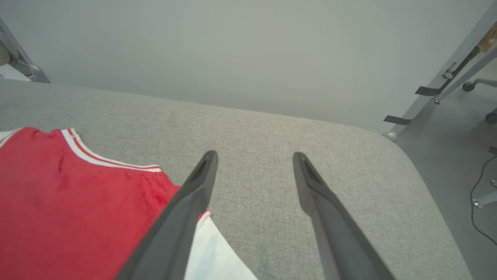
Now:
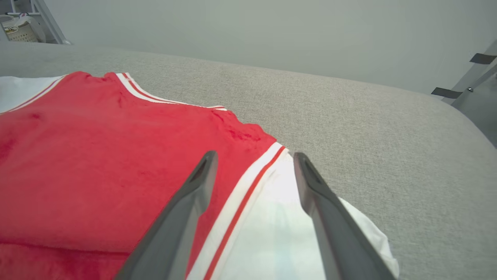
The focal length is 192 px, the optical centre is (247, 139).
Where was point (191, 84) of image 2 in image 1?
[135, 136]
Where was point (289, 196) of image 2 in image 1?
[198, 263]
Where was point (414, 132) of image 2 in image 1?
[337, 182]
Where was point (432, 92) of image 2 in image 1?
[384, 120]
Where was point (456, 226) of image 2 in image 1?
out of view
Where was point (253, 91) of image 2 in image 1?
[194, 141]
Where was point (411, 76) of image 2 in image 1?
[363, 106]
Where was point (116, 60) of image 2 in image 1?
[69, 107]
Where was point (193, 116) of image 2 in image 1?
[126, 179]
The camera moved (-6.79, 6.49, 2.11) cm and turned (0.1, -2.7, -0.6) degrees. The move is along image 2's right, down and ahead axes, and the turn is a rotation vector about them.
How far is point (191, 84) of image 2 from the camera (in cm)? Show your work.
Match in image 1: (135, 136)
Lens distortion: small
Without the rotation = (135, 136) rotated by (-0.1, 2.7, 0.6) degrees = (147, 135)
Disparity in y = 135 − 84 = 51 px
Pixels from centre = 135 − 139 = -4 px
Depth = (focal length × move down − pixels from centre × move ahead) / disparity = (192 × 6.49 − (-4) × 2.11) / 51 = (1246.08 − (-8.44)) / 51 = 1254.52 / 51 = 24.6 cm
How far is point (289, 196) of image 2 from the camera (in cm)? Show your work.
Match in image 1: (198, 263)
Lens distortion: small
Without the rotation = (198, 263) rotated by (-0.1, 2.7, 0.6) degrees = (206, 262)
Disparity in x = 206 − 289 = -83 px
Pixels from centre = 206 − 247 = -41 px
Depth = (focal length × move right − pixels from centre × move ahead) / disparity = (192 × (-6.79) − (-41) × 2.11) / (-83) = (-1303.68 − (-86.51)) / (-83) = -1217.17 / (-83) = 14.7 cm
